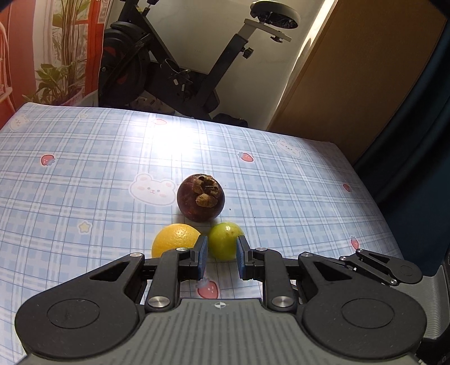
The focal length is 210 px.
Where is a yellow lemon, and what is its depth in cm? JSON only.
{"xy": [174, 239], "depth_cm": 19.2}
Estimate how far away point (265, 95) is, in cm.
117.1
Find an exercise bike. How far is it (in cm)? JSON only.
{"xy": [180, 70], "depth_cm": 72.4}
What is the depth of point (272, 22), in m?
0.61
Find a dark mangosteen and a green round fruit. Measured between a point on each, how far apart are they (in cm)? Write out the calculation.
Dark mangosteen: pixel (200, 198), depth ≈ 23.3 cm
Green round fruit: pixel (222, 239), depth ≈ 22.5 cm
Offset across the image ≈ 5.1 cm
Depth offset = 23.3 - 22.5 = 0.8 cm
Straight-line distance = √(offset across the image² + depth offset²) = √(5.1² + 0.8²) = 5.2 cm
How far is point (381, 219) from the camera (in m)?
0.42
